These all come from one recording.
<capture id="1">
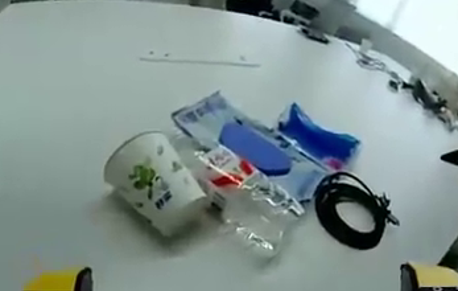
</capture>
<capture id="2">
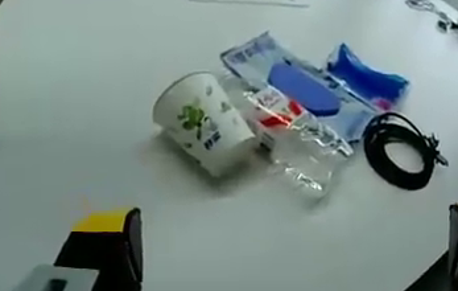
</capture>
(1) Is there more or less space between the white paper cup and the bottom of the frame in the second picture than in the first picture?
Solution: More
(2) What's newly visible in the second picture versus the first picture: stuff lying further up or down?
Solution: Down
